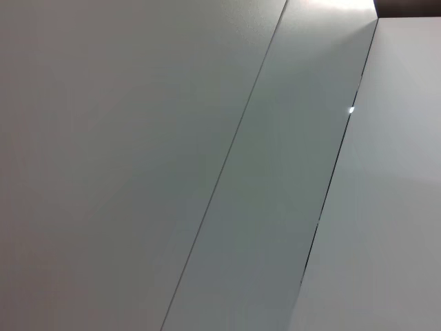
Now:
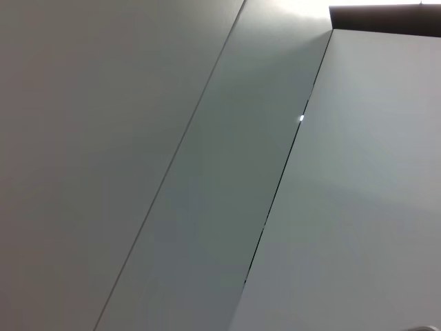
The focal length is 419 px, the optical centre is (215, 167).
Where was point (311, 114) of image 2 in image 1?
[361, 105]
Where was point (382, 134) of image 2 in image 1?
[437, 119]
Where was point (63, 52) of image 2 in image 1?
[126, 69]
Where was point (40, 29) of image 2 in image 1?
[107, 51]
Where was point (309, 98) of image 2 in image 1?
[357, 90]
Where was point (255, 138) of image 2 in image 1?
[305, 133]
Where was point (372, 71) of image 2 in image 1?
[422, 57]
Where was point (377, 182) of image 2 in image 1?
[434, 169]
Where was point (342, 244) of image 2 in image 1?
[401, 233]
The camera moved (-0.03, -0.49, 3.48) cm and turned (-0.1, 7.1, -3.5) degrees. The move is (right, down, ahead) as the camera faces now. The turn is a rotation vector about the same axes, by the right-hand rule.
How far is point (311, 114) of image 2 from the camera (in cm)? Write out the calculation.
In image 1: (361, 105)
Lens distortion: small
With the camera's turn undone = (361, 105) rotated by (0.1, -7.1, 3.5) degrees = (308, 114)
Parallax in x = 308 - 311 = -3 px, too small to triangulate
Depth by eye ≈ 92.5 cm
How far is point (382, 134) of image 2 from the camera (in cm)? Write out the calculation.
In image 1: (437, 119)
Lens distortion: small
With the camera's turn undone = (437, 119) rotated by (0.1, -7.1, 3.5) degrees = (377, 132)
Parallax in x = 377 - 382 = -5 px, too small to triangulate
Depth by eye ≈ 84.0 cm
